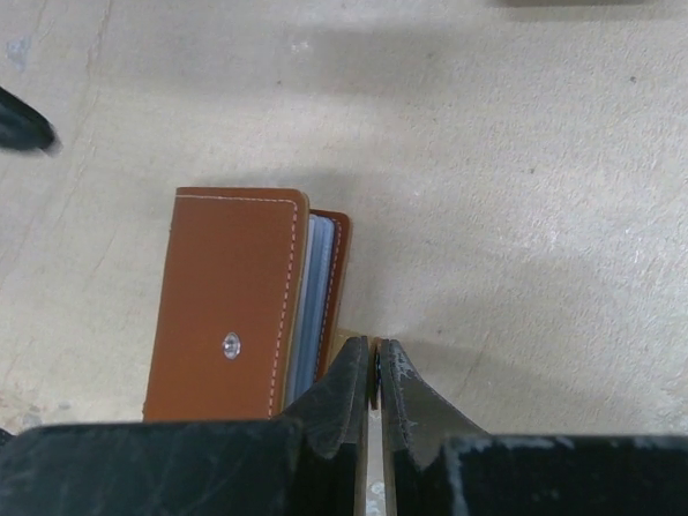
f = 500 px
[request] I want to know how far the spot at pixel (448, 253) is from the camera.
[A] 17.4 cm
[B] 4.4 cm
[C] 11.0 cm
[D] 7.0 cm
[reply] A
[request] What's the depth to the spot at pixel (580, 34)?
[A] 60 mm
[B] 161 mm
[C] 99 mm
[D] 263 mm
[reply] B
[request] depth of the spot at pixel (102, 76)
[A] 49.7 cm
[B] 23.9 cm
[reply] B
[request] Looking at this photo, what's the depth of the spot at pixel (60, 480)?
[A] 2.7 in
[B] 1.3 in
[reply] B
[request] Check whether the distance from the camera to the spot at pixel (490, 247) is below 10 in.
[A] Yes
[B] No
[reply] A
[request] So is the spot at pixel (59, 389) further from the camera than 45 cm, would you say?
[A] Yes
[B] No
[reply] B
